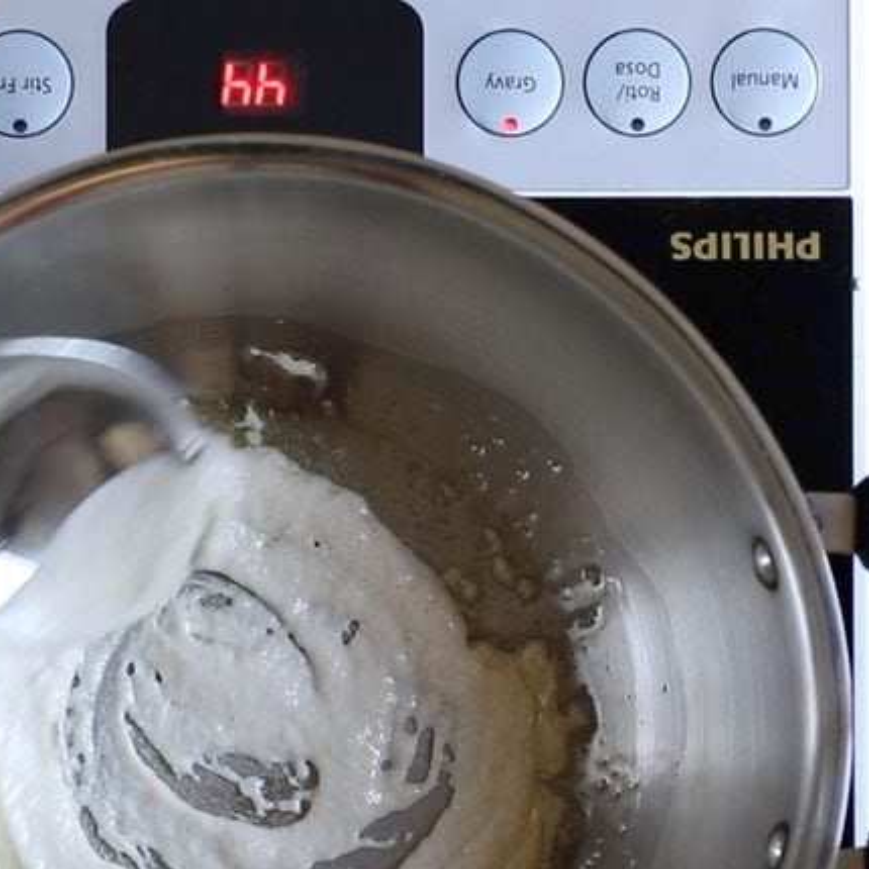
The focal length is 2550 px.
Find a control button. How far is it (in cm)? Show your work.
Location: (19, 83)
Edges: (17, 136), (21, 31)
Span in pixels = sqrt((21 - 17)^2 + (136 - 31)^2) = 105 px
Physical span: about 2.2 cm
Depth = focal length * physical span / span in pixels = 2550 * 2.2 / 105 = 53.4 cm
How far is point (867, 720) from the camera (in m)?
0.529
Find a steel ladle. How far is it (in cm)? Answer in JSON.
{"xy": [19, 435], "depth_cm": 53.6}
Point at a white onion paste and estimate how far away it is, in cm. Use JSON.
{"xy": [237, 777], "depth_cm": 58.0}
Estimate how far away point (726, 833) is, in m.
0.517
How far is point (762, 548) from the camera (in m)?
0.487
